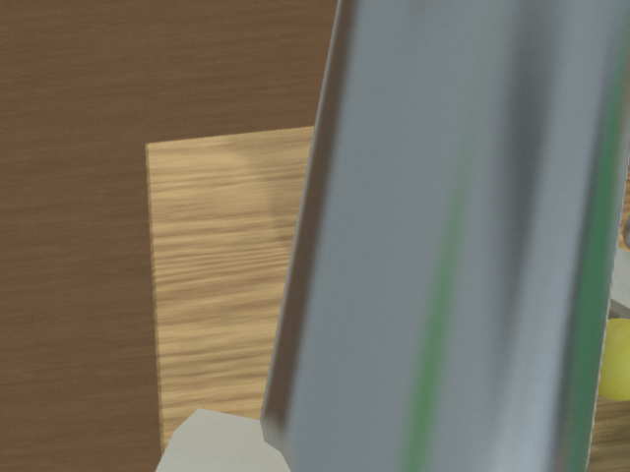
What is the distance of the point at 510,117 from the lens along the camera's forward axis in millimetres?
177

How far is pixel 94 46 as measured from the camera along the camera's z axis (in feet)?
6.57

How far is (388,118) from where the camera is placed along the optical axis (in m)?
0.18

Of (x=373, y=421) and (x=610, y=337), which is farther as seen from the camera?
(x=610, y=337)

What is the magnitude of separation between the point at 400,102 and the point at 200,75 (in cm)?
181.6

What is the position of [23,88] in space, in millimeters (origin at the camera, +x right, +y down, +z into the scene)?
(-528, -268, 1948)

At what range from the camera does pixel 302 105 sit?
6.309 feet

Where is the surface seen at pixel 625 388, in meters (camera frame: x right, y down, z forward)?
(0.157, 0.077, 0.543)

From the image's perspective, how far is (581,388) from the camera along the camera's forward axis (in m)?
0.18

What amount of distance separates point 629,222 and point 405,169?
0.42 metres

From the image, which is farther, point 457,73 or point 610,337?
point 610,337

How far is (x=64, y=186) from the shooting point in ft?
5.99

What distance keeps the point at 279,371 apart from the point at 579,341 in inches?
2.02

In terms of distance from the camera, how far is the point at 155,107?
192.2 centimetres

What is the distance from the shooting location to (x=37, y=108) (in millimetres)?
1921

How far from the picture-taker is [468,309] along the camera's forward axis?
172 millimetres

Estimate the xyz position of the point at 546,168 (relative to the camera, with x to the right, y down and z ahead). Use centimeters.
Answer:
(3.8, -1.1, 17.8)

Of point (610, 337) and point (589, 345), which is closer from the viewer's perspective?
point (589, 345)

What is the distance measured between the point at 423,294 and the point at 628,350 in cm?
39.6

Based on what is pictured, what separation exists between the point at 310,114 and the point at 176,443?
1749 mm

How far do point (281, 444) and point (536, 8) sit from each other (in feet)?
0.28
